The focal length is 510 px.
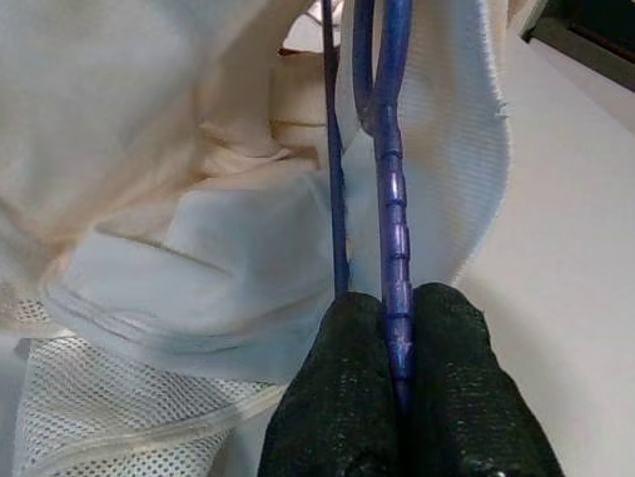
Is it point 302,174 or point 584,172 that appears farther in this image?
point 584,172

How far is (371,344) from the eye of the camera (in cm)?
7.4

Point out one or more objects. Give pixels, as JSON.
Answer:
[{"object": "cloth", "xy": [133, 147]}]

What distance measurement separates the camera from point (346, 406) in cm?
6.2

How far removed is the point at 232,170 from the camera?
0.207 metres

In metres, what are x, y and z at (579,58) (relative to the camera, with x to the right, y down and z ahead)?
(0.581, -0.401, 1.087)

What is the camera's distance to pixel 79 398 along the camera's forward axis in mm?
192

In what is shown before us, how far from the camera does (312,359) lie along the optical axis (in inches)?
2.87

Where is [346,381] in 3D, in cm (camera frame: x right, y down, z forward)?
(0.4, 1.9, 6.5)

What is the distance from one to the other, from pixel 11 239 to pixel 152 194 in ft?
0.149

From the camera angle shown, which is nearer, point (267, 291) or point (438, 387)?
point (438, 387)

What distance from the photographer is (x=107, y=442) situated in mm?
182

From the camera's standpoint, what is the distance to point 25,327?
20.4 centimetres

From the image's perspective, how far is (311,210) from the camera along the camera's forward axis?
7.57 inches

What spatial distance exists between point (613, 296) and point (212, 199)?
294 millimetres

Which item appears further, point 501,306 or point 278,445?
point 501,306

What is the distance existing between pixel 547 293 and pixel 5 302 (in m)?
0.300

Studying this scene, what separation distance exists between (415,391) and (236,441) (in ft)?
0.513
